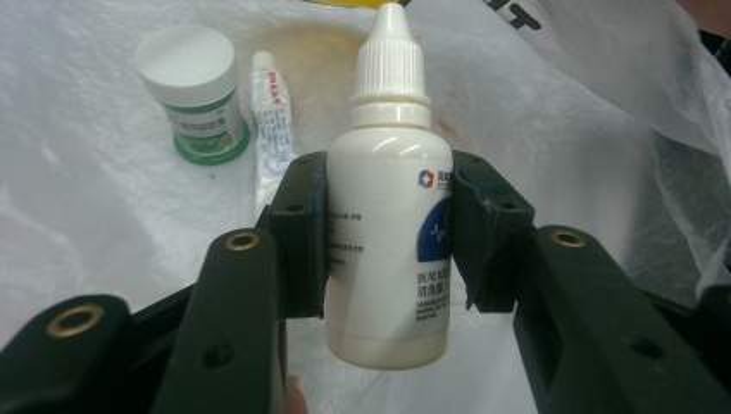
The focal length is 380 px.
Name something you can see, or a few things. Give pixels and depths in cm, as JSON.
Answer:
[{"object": "dropper bottle", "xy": [390, 216], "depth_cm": 7.5}]

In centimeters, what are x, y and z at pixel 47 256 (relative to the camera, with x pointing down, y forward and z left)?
(2.1, 16.1, 13.9)

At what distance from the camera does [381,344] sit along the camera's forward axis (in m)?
0.078

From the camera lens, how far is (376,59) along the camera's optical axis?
82 millimetres

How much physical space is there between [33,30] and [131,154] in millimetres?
114

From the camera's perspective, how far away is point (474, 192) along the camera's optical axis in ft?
0.231

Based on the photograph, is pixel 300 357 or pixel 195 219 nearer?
pixel 300 357

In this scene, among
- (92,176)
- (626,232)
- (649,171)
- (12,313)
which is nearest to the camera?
(12,313)

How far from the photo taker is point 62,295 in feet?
0.509

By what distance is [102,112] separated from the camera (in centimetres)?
20.0

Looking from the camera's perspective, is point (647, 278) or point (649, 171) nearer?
point (647, 278)

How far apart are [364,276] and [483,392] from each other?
4.60 inches

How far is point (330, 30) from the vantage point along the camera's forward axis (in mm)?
263

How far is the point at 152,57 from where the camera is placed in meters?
0.157

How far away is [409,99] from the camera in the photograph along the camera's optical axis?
0.265 feet

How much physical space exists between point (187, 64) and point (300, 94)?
0.261 feet

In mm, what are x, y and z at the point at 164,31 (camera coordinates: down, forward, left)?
(-78, 166, 90)

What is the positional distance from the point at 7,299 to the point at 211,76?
0.123m
